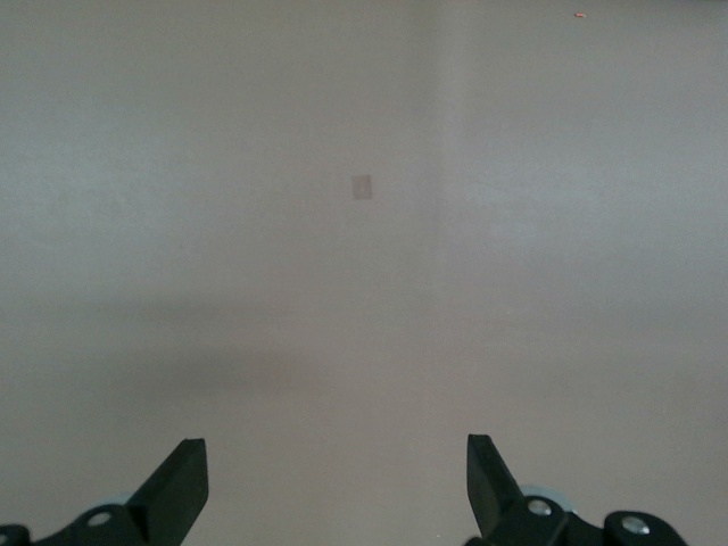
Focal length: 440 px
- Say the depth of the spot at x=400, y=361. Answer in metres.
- approx. 0.57 m
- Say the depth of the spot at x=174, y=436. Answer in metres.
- approx. 0.57 m
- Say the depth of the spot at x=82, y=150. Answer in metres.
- approx. 0.53 m
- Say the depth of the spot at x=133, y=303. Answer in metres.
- approx. 0.55 m
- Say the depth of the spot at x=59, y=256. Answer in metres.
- approx. 0.54 m
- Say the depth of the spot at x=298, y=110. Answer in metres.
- approx. 0.53 m
